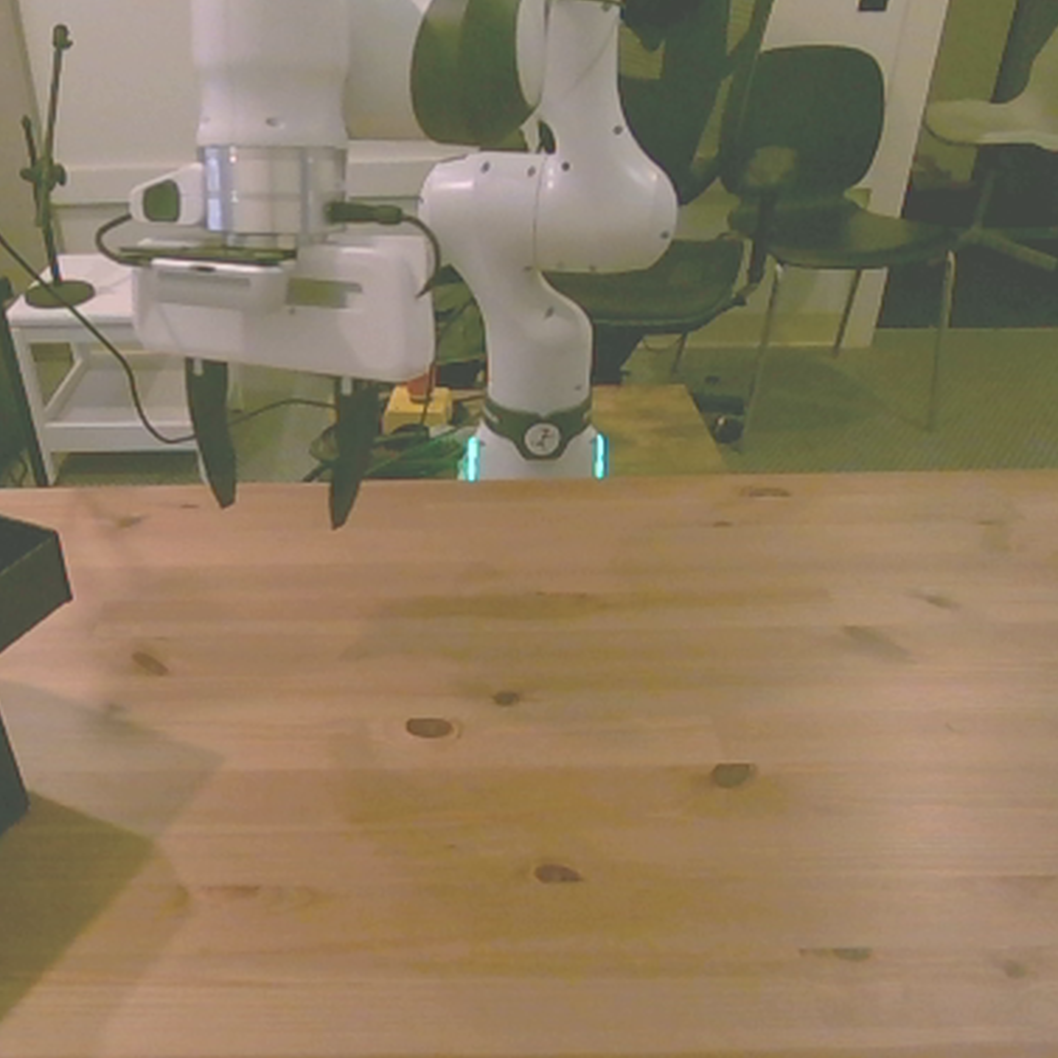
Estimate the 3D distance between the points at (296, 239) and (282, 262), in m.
0.015
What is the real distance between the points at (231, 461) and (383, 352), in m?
0.153
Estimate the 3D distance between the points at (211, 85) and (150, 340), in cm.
16.5
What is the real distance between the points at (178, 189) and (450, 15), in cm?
17.9
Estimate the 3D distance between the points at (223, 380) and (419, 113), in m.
0.198
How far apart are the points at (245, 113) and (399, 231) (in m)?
0.102
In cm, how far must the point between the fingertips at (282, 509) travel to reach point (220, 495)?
4.3
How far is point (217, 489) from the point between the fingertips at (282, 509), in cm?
4.5
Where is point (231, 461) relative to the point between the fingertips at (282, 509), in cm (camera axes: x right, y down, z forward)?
-3.4, -3.2, 1.1
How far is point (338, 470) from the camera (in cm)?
66.1
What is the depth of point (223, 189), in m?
0.600
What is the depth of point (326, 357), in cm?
63.2
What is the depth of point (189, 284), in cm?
66.6
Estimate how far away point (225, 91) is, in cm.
58.4
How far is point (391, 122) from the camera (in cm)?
64.7
